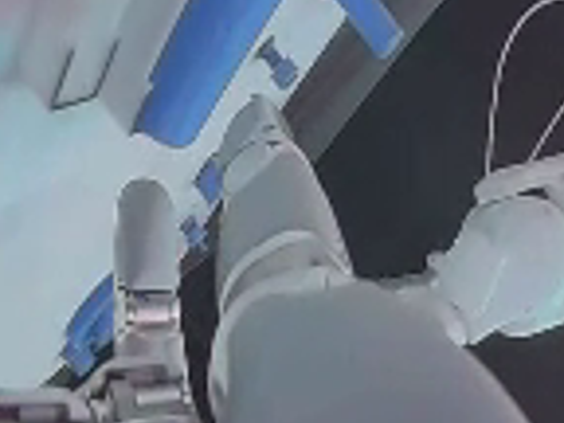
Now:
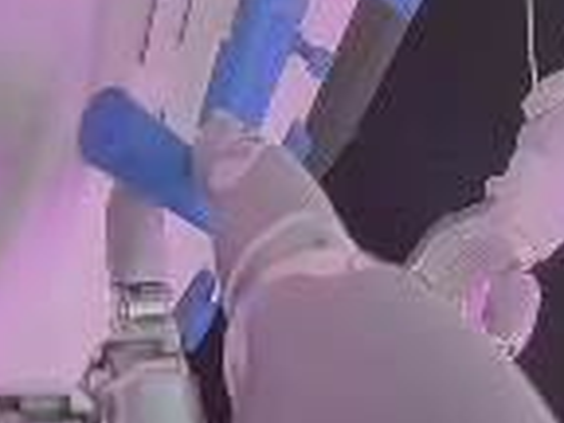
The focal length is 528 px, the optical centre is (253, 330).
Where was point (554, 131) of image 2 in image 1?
[502, 220]
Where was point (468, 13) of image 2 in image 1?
[431, 91]
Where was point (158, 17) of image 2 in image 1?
out of view
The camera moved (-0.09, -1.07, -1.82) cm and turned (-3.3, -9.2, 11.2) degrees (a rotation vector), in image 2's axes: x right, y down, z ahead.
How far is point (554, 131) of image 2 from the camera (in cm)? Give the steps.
Match in image 1: (502, 220)
Lens distortion: too large to triangulate
Depth ≈ 34.8 cm
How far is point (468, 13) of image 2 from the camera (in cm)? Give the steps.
Match in image 1: (431, 91)
Lens distortion: too large to triangulate
Depth ≈ 67.7 cm
